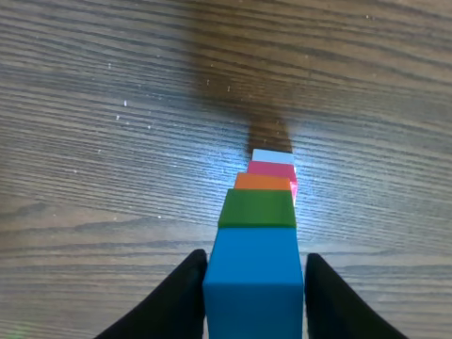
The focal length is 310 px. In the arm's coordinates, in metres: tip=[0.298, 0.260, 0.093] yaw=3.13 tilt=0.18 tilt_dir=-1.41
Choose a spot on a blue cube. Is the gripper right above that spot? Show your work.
Blue cube: pixel (253, 292)
Spot straight below the gripper: (255, 267)
Error right in the image ≈ 0.001 m
Error up in the image ≈ 0.003 m
Image right, in the arm's axes = (cos(yaw), sin(yaw)) = (cos(3.13), sin(3.13)) = (-1.000, 0.012)
Image up, in the arm's axes = (-sin(yaw), cos(yaw)) = (-0.012, -1.000)
Move = error right * image right + error up * image up = 0.001 * (-1.000, 0.012) + 0.003 * (-0.012, -1.000) = (-0.001, -0.003) m
Target = tip + move = (0.298, 0.260) + (-0.001, -0.003) = (0.297, 0.257) m
Length of the move = sqrt((-0.001)^2 + (-0.003)^2) = 0.003 m
Lined up (within 0.02 m)? 0.003 < 0.02, so yes
